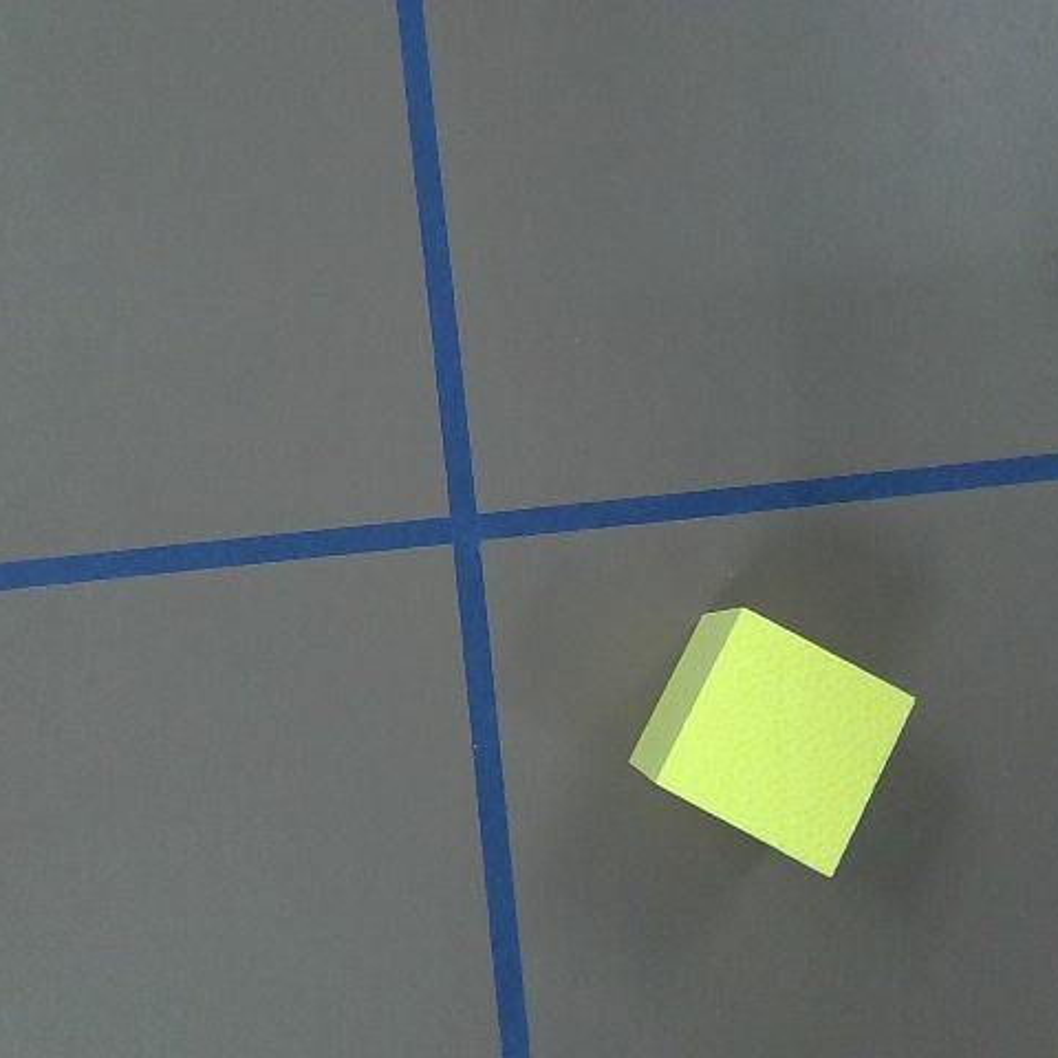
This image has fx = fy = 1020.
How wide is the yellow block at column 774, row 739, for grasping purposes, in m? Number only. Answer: 0.075
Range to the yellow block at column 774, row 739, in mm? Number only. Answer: 311
